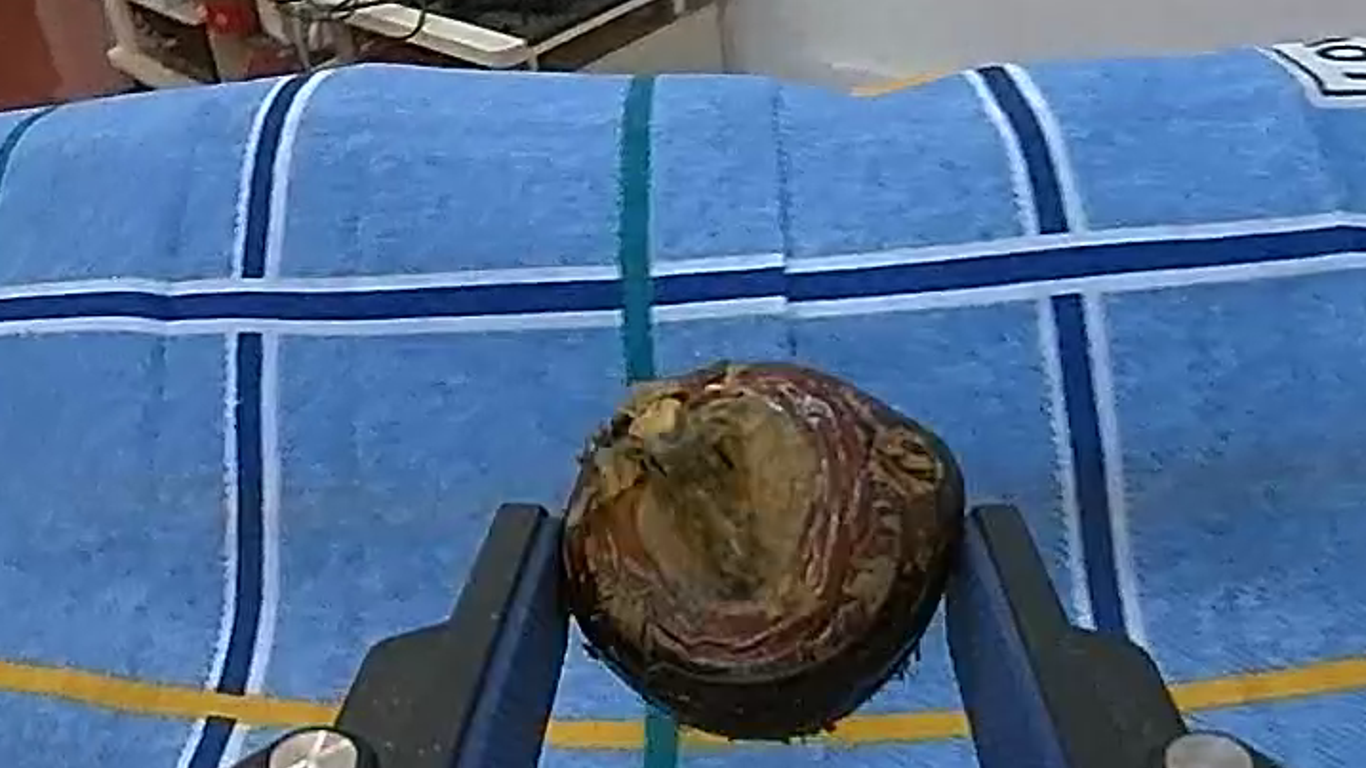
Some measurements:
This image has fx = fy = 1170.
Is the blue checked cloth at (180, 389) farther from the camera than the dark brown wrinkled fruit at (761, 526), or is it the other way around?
blue checked cloth
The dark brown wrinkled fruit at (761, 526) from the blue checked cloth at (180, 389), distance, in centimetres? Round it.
16
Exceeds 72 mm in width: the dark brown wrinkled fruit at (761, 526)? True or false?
False.
